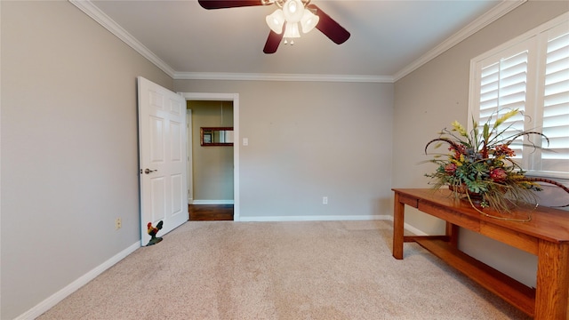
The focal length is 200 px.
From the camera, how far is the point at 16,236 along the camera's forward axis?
3.92ft

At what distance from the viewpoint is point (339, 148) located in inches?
124

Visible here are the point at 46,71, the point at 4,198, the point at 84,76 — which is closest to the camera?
the point at 4,198

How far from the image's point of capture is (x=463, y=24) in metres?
1.84

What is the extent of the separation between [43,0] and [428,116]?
11.6 ft

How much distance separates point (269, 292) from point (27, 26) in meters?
2.38

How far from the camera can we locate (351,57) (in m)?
2.47

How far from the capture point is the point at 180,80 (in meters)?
3.02

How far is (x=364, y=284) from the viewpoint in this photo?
5.30 feet

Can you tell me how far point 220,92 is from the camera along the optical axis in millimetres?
3027

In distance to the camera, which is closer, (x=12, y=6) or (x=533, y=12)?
(x=12, y=6)

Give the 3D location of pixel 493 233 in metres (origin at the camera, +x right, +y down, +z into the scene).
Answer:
(1.19, 0.42, 1.14)

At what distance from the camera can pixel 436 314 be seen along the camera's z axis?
1.33 metres

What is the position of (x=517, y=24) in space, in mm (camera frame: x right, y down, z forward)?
(1759, -1022, 1518)

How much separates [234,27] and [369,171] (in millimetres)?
2640

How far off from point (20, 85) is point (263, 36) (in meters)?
1.79

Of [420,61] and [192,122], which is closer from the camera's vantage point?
[420,61]

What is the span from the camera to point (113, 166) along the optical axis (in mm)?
1938

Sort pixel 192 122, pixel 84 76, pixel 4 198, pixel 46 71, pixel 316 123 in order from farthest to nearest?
pixel 192 122 > pixel 316 123 > pixel 84 76 > pixel 46 71 > pixel 4 198

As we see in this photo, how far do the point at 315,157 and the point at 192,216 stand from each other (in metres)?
2.28

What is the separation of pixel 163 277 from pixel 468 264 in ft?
7.98

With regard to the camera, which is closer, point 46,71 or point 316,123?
point 46,71

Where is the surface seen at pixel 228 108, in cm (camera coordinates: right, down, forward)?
(-117, -108, 417)
